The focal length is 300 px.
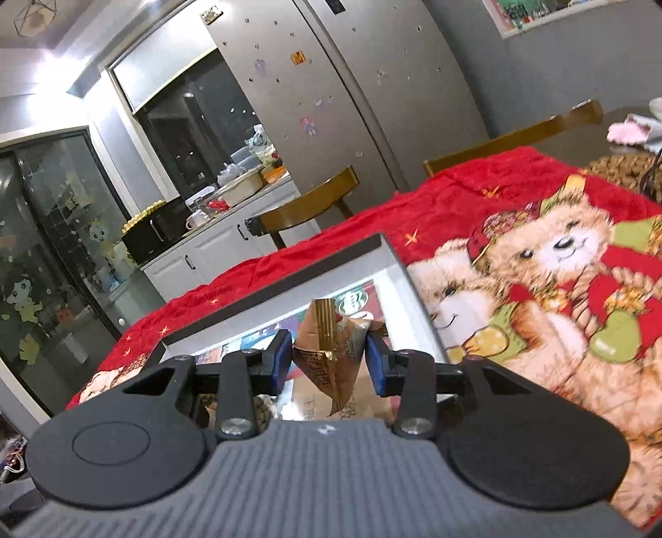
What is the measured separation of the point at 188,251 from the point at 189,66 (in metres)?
1.38

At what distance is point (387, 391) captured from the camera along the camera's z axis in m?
0.09

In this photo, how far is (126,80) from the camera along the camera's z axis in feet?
5.87

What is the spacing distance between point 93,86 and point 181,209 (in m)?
1.52

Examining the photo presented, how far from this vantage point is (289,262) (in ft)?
1.58

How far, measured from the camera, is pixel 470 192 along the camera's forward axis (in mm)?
376

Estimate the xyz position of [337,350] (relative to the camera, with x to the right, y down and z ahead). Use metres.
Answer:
(0.004, 0.036, 0.123)

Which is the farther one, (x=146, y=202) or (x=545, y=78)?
(x=146, y=202)

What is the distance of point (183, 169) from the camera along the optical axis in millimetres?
2179

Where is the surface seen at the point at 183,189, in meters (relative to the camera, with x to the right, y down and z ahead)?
(-1.147, -0.584, 2.234)

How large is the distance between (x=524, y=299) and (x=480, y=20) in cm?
122.4

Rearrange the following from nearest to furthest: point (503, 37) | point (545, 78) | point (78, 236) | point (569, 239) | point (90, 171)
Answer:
1. point (569, 239)
2. point (545, 78)
3. point (503, 37)
4. point (78, 236)
5. point (90, 171)

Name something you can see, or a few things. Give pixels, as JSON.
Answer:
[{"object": "pink cloth", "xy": [625, 133]}]

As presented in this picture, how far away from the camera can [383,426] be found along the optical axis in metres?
0.06

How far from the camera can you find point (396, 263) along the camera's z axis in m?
0.29

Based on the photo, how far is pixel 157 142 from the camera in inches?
81.91

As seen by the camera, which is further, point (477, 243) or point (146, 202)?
point (146, 202)

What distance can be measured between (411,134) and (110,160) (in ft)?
7.62
